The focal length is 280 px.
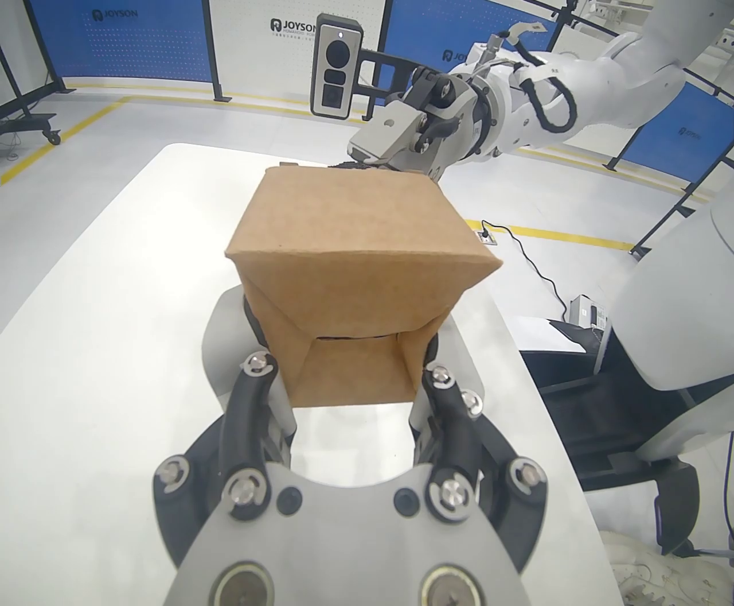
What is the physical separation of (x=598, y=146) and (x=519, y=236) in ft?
7.60

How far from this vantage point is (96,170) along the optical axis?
1513 mm

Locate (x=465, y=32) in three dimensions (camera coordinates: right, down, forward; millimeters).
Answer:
(955, -2285, 2106)

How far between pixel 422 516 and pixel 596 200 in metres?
3.23

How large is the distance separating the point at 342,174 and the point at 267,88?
10.370ft

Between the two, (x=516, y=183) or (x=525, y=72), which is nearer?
(x=525, y=72)

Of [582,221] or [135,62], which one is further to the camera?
[135,62]

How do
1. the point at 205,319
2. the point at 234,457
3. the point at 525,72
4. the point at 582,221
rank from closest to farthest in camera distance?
the point at 234,457
the point at 525,72
the point at 205,319
the point at 582,221

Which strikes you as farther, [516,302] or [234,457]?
[516,302]

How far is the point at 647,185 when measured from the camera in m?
2.79

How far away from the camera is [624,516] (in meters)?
0.44

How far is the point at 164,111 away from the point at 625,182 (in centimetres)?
455.0

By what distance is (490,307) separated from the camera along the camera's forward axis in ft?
1.34

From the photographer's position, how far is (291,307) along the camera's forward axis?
0.08 metres

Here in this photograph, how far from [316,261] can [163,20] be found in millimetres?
3395

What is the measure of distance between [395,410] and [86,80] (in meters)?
3.92

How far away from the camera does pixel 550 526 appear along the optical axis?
0.754 feet

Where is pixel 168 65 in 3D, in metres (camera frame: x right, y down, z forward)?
(-1.621, -2.161, 2.256)

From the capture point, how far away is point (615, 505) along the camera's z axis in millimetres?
451

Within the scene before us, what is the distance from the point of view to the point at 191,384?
25.8 cm

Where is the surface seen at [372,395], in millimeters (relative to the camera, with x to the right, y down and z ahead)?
(10, 40, 125)

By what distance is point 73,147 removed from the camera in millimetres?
1655

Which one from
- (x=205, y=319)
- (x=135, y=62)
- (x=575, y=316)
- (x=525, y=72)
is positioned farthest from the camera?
(x=135, y=62)
